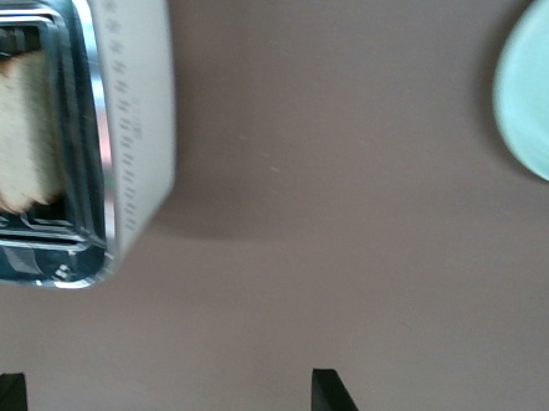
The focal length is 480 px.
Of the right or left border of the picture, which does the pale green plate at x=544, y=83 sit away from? left
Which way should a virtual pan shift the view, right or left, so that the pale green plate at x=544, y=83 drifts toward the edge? left
